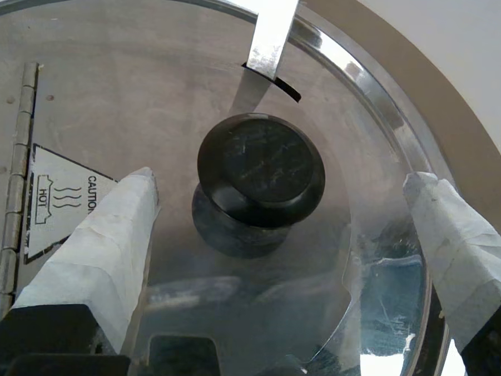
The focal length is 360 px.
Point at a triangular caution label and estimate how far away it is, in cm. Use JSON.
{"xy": [60, 206], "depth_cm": 14.7}
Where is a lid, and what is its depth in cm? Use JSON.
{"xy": [117, 99], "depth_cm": 17.2}
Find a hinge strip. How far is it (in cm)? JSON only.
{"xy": [14, 167], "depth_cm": 14.8}
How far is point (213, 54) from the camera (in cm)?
18.8
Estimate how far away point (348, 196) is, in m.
0.18
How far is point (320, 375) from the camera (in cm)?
13.9
